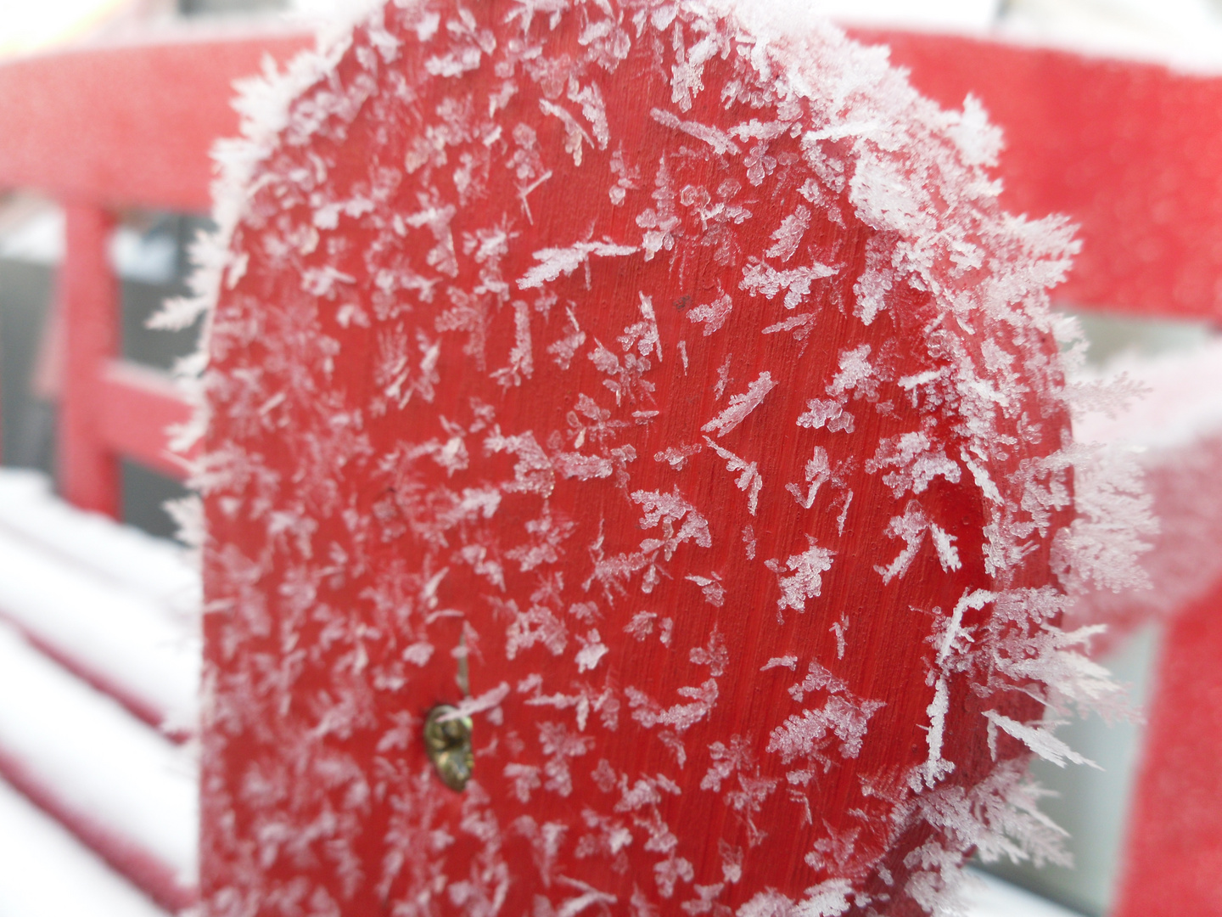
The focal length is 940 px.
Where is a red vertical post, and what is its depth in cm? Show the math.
Location: (86, 358)
Endpoints: (86, 207), (86, 508)
Span in the image = 508 - 207 = 301 px
Actual span: about 24.0 cm
Depth = focal length * actual span / span in the image = 940 * 24.0 / 301 = 75.0 cm
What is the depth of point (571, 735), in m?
0.249
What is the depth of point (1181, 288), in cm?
50.0
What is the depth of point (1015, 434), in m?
0.211
